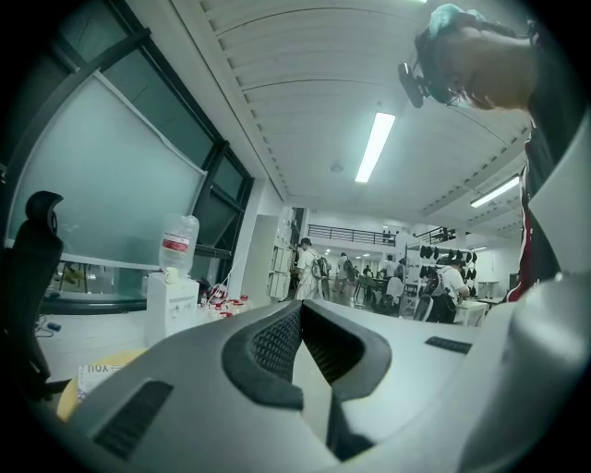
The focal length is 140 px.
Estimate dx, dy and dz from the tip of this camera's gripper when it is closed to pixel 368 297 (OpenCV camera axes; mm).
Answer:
(2168, 1882, 3721)

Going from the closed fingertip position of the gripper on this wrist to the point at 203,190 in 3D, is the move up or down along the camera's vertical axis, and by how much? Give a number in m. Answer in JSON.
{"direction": "up", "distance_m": 0.575}

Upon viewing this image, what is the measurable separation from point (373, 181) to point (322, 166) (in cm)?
104.3

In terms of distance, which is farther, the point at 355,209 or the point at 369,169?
the point at 355,209

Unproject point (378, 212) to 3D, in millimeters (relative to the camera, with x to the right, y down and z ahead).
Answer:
(2017, -562, 3232)

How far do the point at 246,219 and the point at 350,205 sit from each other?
248.1 cm

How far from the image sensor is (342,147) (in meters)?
1.850

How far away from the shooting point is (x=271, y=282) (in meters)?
2.266

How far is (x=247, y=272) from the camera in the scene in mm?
2113

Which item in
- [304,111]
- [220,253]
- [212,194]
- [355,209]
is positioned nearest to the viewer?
[304,111]

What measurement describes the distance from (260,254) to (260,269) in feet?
0.763

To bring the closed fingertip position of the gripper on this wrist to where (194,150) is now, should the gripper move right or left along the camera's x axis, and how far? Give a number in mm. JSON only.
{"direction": "left", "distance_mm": 1288}

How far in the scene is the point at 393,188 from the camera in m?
2.470

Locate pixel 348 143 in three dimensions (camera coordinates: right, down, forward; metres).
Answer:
(0.729, -1.313, 1.755)

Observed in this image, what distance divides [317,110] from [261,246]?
2047 mm

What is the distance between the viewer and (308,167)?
2.465 meters

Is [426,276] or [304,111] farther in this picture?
[426,276]

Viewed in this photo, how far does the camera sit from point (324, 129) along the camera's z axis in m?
1.612

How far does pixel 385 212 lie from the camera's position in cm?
320.3

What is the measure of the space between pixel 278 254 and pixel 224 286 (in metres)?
0.998

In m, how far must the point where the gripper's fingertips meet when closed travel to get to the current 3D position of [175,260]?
1.085

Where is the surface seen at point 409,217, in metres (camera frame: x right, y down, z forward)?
(2.872, -0.431, 3.043)

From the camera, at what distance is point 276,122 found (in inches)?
62.91

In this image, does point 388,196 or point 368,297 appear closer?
point 388,196

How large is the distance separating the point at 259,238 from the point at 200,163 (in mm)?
1393

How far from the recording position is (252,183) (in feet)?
8.223

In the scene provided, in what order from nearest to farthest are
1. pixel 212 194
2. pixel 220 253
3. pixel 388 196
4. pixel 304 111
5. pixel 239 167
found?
1. pixel 304 111
2. pixel 212 194
3. pixel 220 253
4. pixel 239 167
5. pixel 388 196
